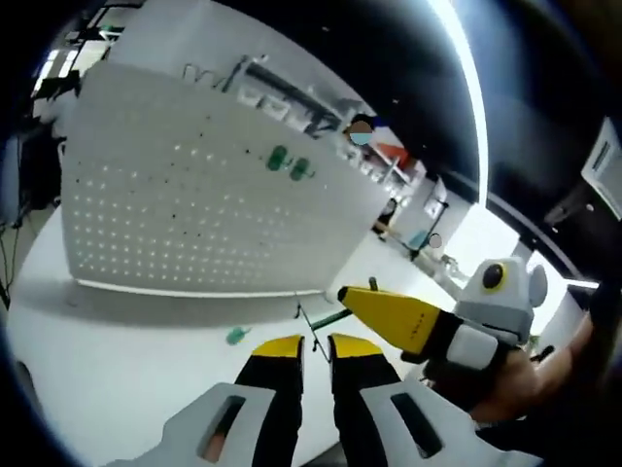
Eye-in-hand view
Is the spot at pixel (x=381, y=193) nearer to the point the photo was taken from than the spot at pixel (x=296, y=99)? Answer yes or no. Yes
So how far away from us is the spot at pixel (x=310, y=147) in this picture? Measure in cm. A rough figure will do. Tell me briefly. The spot at pixel (x=310, y=147) sits 33 centimeters from the camera.
90 centimeters — is the spot at pixel (x=297, y=286) closer than that to the camera? Answer yes or no. Yes
how about the spot at pixel (x=329, y=305), is it farther than 140 centimeters from the camera
Answer yes or no. No
What's the range from the camera to the spot at pixel (x=354, y=350)? Measure in cm. A rough figure will do. Tell me briefly. The spot at pixel (x=354, y=350) appears at a camera distance of 8 centimeters.
What distance is the spot at pixel (x=153, y=241) from the camera at? Measure in cm. A rough figure will do. Tell me briefly. From where the picture was taken, the spot at pixel (x=153, y=241) is about 26 centimeters away.
